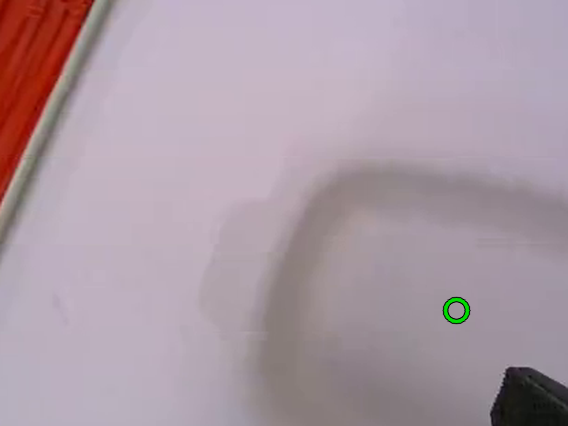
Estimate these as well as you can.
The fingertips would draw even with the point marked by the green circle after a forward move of 13.5 cm.
